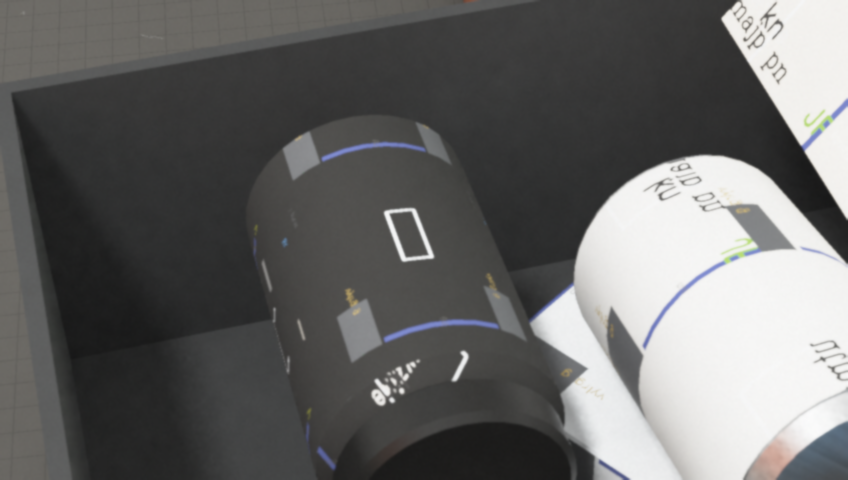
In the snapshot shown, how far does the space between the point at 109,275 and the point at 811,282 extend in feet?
0.83

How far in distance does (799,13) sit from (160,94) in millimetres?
192

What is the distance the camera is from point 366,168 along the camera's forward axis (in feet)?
1.69

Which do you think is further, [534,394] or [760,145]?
[760,145]

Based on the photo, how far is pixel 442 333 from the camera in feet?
1.53

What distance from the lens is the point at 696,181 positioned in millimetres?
495

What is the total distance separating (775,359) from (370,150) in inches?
5.66

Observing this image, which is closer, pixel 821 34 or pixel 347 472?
pixel 347 472

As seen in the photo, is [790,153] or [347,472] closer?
[347,472]

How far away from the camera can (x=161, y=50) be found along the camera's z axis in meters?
0.76

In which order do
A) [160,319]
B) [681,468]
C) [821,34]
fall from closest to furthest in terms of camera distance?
[681,468]
[821,34]
[160,319]

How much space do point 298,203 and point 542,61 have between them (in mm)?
117

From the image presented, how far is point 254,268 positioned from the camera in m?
0.62

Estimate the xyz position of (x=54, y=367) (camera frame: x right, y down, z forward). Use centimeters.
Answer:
(-9.4, 3.2, 47.0)

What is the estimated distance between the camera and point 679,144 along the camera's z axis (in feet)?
2.08

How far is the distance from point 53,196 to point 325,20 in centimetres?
21.8

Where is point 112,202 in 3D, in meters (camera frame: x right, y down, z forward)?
(-0.099, -0.012, 0.588)

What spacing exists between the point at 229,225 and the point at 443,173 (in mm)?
109

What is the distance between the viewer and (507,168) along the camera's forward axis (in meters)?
0.62

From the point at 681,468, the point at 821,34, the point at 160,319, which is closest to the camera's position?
the point at 681,468

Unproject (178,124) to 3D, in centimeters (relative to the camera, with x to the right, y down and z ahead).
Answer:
(-7.6, -3.6, 57.3)

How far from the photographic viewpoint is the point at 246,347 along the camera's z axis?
632 mm

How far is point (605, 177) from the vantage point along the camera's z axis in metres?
0.64
